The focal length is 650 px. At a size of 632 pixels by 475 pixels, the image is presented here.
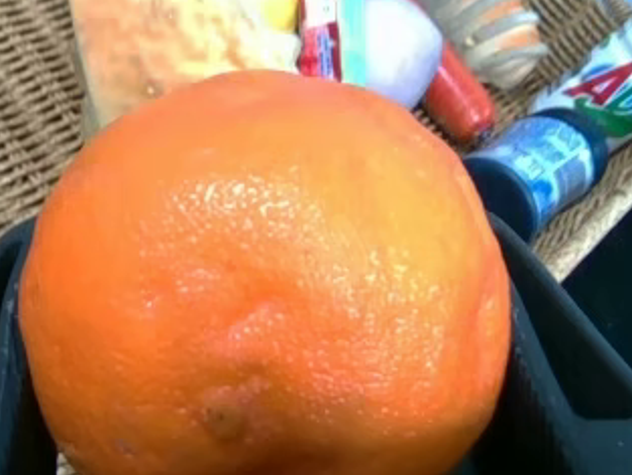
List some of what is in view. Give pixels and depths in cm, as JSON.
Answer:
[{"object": "orange", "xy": [265, 304], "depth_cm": 7.0}]

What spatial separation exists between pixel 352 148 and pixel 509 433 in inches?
1.76

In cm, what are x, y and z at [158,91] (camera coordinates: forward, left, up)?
(21.2, 5.2, 4.8)

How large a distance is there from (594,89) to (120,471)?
355 mm

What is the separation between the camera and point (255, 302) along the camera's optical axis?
0.231 feet

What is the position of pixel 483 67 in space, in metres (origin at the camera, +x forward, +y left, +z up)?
(0.381, -0.089, 0.092)

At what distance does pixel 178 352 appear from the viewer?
0.228 ft

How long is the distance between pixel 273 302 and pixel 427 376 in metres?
0.02

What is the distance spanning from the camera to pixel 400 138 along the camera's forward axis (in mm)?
87

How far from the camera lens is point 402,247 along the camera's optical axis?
76 millimetres

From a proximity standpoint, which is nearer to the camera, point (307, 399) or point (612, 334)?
point (307, 399)

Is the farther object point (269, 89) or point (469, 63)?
point (469, 63)

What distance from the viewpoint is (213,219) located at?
7.2 cm

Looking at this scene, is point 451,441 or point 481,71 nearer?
point 451,441

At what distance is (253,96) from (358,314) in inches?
1.27

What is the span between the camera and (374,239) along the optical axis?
7.5 cm

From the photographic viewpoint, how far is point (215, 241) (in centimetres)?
7.1

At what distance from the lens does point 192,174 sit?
74 mm
